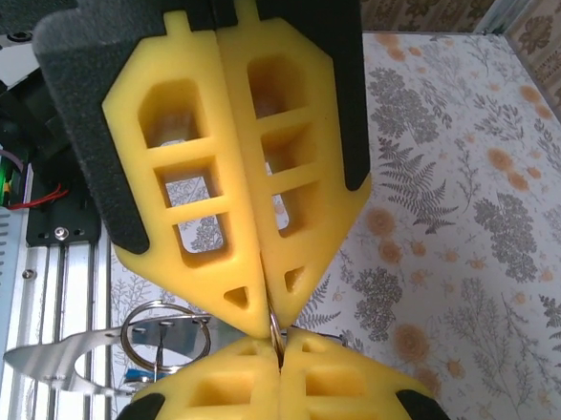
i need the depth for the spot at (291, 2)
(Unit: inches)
2.4 inches
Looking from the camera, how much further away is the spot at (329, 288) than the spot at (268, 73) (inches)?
14.0 inches
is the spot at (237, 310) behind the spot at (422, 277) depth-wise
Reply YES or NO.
NO
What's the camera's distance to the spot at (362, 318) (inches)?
16.4 inches
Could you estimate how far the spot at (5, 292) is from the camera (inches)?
14.3 inches
